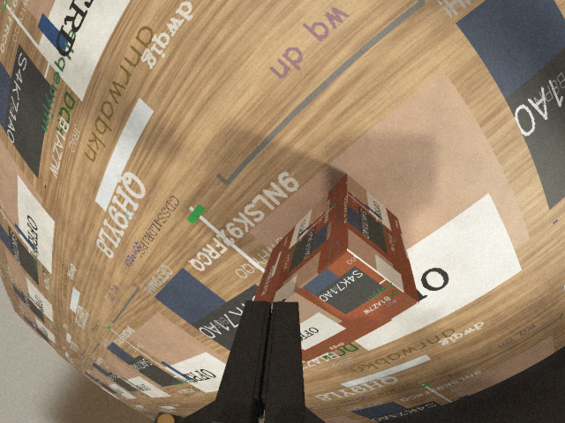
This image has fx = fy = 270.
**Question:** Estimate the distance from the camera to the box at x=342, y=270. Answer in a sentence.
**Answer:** From the lens, the box at x=342, y=270 is about 10 cm away.

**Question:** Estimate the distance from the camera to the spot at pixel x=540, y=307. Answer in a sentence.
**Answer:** In camera coordinates, the spot at pixel x=540, y=307 has a depth of 18 cm.

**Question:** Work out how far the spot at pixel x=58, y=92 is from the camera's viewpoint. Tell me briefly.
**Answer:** The depth at the spot at pixel x=58, y=92 is 17 cm.

